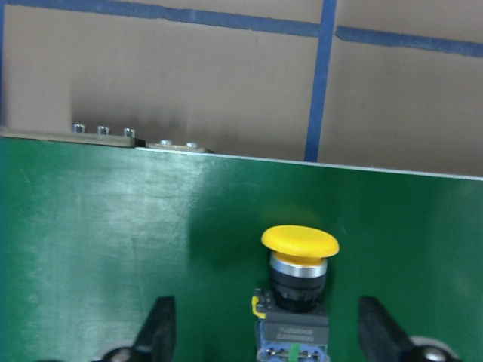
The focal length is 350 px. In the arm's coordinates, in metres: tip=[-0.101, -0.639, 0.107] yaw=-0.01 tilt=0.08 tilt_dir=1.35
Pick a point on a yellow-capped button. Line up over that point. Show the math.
Yellow-capped button: at (303, 241)
Going straight down, the gripper lands at: (264, 278)
Error right in the picture: about 0.021 m
Error up in the picture: about 0.023 m
Picture right, in the arm's axes = (cos(yaw), sin(yaw)) = (cos(-0.01), sin(-0.01)) = (1.000, -0.010)
Picture up, in the arm's axes = (-sin(yaw), cos(yaw)) = (0.010, 1.000)
Move = error right * picture right + error up * picture up = 0.021 * (1.000, -0.010) + 0.023 * (0.010, 1.000) = (0.021, 0.023) m
Target = tip + move = (-0.101, -0.639) + (0.021, 0.023) = (-0.080, -0.616) m
Distance to move = sqrt(0.021^2 + 0.023^2) = 0.031 m
Lined up already (within 0.02 m)? 0.031 >= 0.02, so no
